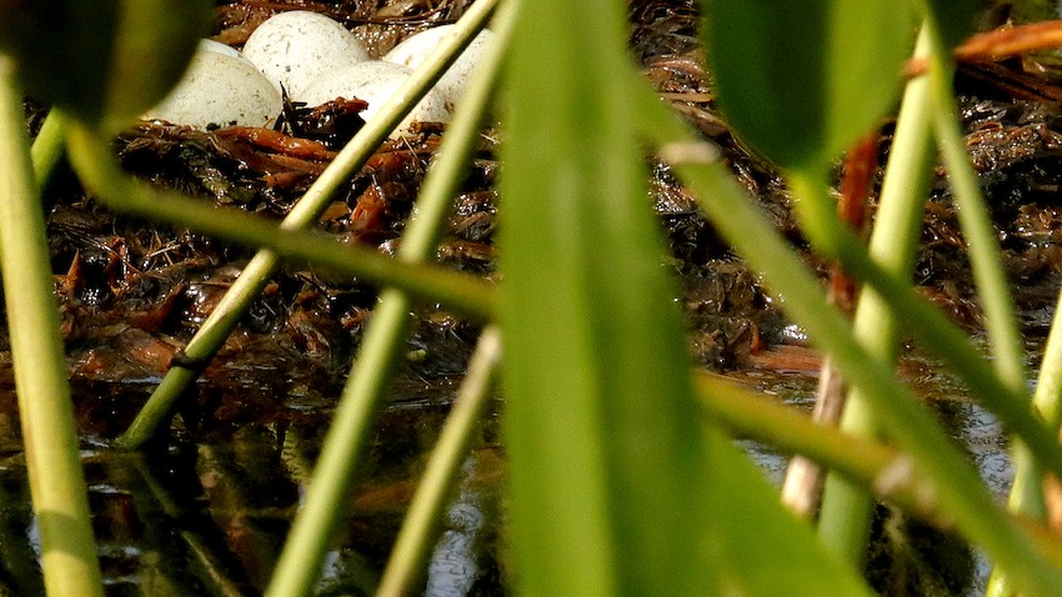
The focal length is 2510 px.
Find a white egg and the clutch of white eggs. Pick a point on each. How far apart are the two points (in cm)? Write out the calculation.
White egg: pixel (377, 91), depth ~ 78.0 cm
Clutch of white eggs: pixel (310, 74), depth ~ 81.7 cm
Gap in the image plane ~ 2.2 cm
Depth gap = 81.7 - 78.0 = 3.7 cm
Total distance = sqrt(gap in the image plane**2 + depth gap**2) = sqrt(2.2**2 + 3.7**2) = 4.3 cm
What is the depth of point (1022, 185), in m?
0.752
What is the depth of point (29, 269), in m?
0.449
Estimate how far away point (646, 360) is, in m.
0.365
